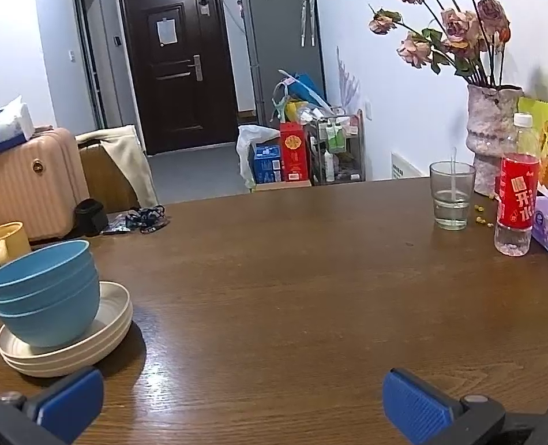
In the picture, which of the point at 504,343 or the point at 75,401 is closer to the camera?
the point at 75,401

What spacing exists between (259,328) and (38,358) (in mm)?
274

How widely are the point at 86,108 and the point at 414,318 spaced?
3716mm

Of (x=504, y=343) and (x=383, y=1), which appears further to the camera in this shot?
(x=383, y=1)

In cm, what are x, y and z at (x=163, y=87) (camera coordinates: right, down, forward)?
(-133.0, -168.8, 499.8)

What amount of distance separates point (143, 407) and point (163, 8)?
17.039 ft

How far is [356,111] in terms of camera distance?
2.425 m

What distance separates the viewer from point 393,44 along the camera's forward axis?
1619 mm

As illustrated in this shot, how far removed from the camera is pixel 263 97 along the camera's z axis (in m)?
3.341

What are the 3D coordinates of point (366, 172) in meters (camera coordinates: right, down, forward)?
(0.528, -0.288, 2.406)

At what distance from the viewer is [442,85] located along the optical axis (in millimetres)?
1243

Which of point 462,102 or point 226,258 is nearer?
point 226,258

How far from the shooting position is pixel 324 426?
0.369 metres

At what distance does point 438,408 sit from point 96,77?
4.657 m

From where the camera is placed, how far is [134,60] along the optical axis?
4837 millimetres

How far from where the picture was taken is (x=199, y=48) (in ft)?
15.942

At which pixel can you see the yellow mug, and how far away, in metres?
(4, 243), 0.732 metres

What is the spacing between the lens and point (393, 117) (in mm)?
1794
